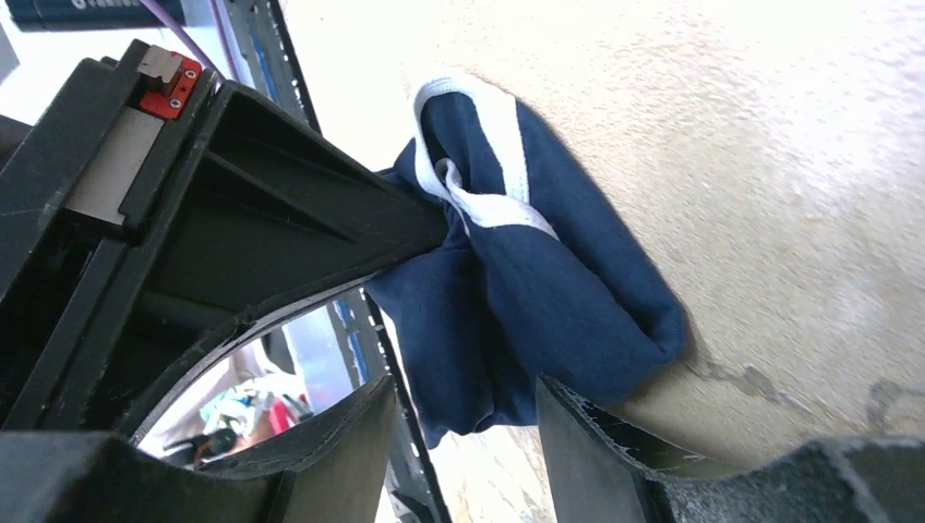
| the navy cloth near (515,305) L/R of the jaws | right |
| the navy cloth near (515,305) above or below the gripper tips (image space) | above |
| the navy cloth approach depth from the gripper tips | 8 mm |
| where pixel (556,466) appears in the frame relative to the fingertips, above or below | below |
